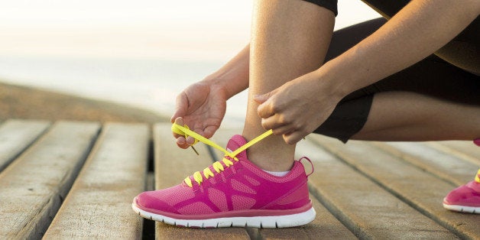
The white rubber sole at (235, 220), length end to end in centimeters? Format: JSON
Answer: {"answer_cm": 26}
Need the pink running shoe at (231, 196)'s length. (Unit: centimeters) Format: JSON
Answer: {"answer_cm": 25}
